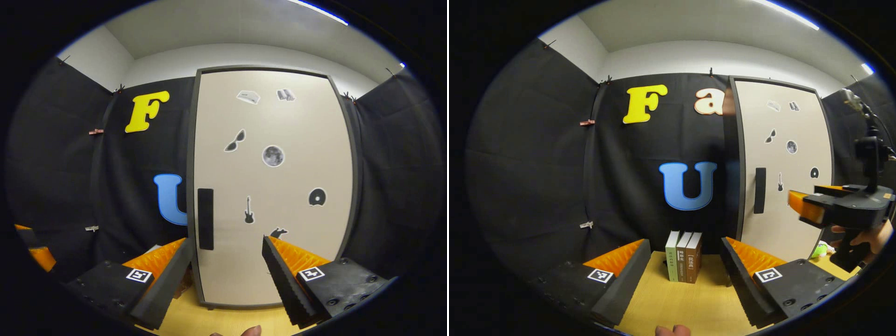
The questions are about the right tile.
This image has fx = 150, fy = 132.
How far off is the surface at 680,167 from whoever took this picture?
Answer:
83.7 cm.
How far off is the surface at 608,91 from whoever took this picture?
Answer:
89.5 cm.
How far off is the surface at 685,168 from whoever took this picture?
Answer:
83.7 cm.
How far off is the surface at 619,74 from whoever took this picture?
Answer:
95.6 cm.
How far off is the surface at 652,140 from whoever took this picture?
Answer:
86.2 cm.
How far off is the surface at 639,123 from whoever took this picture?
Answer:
87.5 cm.
